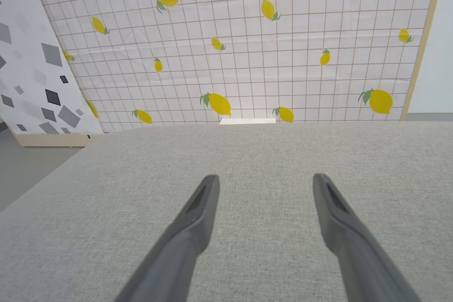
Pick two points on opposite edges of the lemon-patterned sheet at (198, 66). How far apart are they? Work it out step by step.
True size ≈ 127.0 cm
Endpoints: (70, 66), (414, 66)
Size in pixels = 414 - 70 = 344 px
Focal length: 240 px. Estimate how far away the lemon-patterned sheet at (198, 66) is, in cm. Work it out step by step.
Depth = focal length * true size / size in pixels = 240 * 127.0 / 344 = 88.6 cm
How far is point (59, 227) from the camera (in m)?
0.239
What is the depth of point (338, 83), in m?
0.818
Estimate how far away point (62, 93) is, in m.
1.010
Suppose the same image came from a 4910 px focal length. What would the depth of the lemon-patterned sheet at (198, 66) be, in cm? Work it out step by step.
Depth = focal length * true size / size in pixels = 4910 * 127.0 / 344 = 1812.7 cm
